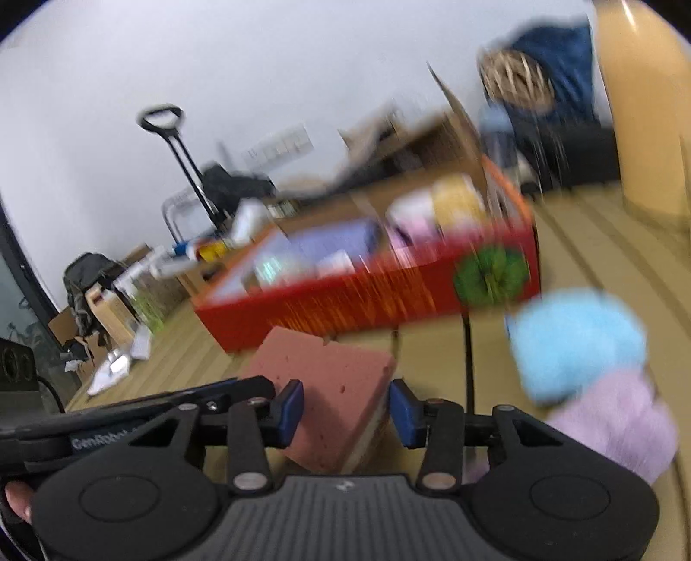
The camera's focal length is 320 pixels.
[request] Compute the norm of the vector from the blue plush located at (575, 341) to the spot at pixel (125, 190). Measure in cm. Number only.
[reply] 167
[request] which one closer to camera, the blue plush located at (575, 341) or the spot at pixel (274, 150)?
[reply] blue plush located at (575, 341)
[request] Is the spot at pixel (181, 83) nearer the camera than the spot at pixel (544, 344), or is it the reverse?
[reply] spot at pixel (544, 344)
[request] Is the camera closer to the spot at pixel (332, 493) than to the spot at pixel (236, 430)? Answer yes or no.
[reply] yes
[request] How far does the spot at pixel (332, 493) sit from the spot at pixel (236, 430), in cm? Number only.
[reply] 4
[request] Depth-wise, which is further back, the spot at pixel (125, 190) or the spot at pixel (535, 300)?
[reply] spot at pixel (125, 190)
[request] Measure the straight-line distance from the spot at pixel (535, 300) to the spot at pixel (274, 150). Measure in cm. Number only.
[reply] 102
